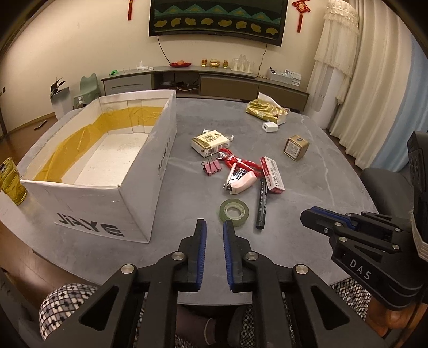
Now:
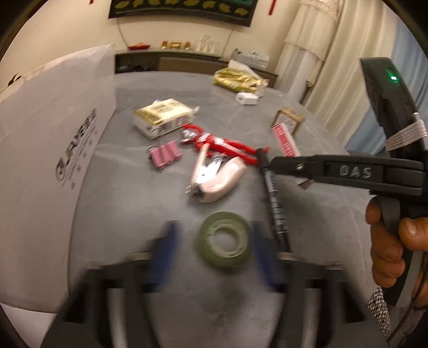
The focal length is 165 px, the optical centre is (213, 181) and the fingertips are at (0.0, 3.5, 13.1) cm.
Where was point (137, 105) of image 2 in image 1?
[191, 132]
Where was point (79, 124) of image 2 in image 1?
[164, 147]
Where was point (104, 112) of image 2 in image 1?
[172, 137]
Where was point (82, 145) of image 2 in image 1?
[165, 158]
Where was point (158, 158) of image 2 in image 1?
[208, 169]
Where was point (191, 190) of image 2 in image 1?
[225, 187]
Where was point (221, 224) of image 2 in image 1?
[231, 205]
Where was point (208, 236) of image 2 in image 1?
[225, 210]
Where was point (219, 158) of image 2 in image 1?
[241, 171]
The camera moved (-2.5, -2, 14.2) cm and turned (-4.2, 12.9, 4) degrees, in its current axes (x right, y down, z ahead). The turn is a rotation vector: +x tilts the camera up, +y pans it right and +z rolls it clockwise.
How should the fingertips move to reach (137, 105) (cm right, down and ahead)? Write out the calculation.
Same point in image 1: (191, 132)
Lens distortion: too large to triangulate
Estimated depth: about 25.7 cm
Right of the camera: about -14.0 cm
Down from the camera: about -13.9 cm
Offset = (right, down, depth) - fingertips = (-14.0, -13.9, 25.7) - (0.0, 3.5, 13.1) = (-14.0, -17.4, 12.6) cm
Between the fingers? no
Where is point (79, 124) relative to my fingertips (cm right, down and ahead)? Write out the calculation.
Same point in image 1: (164, 147)
Lens distortion: too large to triangulate
Estimated depth: about 11.2 cm
Right of the camera: about -13.0 cm
Down from the camera: about -5.5 cm
Offset = (right, down, depth) - fingertips = (-13.0, -5.5, 11.2) - (0.0, 3.5, 13.1) = (-13.0, -9.0, -1.9) cm
Between the fingers? no
